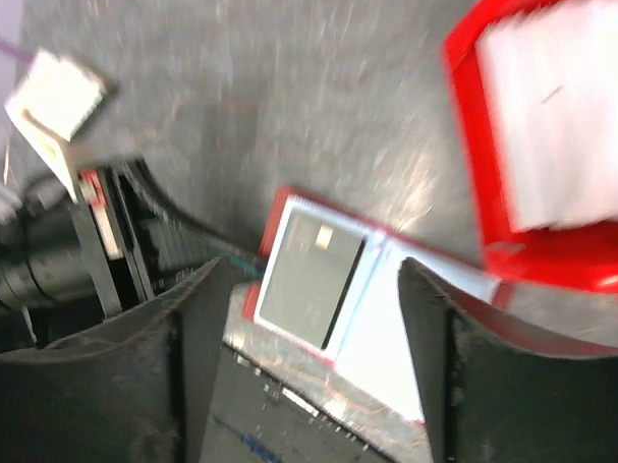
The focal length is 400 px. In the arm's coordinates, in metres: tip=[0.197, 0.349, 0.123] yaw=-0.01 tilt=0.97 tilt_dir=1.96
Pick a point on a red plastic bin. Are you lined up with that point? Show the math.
Red plastic bin: at (600, 258)
Going straight down, the gripper lands at: (400, 246)
Error right in the picture ≈ 0.093 m
Error up in the picture ≈ 0.004 m
Picture right, in the arm's axes = (cos(yaw), sin(yaw)) = (cos(-0.01), sin(-0.01)) = (1.000, -0.010)
Picture up, in the arm's axes = (-sin(yaw), cos(yaw)) = (0.010, 1.000)
Move = error right · picture right + error up · picture up = 0.093 · (1.000, -0.010) + 0.004 · (0.010, 1.000) = (0.093, 0.003) m
New position = tip + move = (0.197, 0.349) + (0.093, 0.003) = (0.290, 0.352) m
Distance to move = √(0.093² + 0.003²) = 0.093 m
Lined up (within 0.02 m)? 0.093 ≥ 0.02, so no
